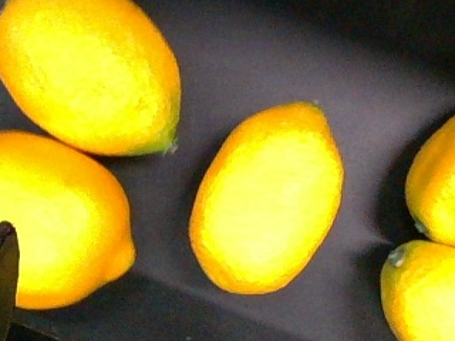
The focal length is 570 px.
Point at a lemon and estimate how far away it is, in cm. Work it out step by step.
Location: (266, 193)
Endpoints: (215, 284), (323, 112)
Size in pixels = √((323 − 215)² + (284 − 112)²) = 203 px
Physical size ≈ 8.0 cm
Depth = focal length × physical size ÷ size in pixels = 570 × 8.0 ÷ 203 = 22.5 cm
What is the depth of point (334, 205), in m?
0.218
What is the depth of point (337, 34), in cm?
27.4
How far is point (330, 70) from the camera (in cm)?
27.1
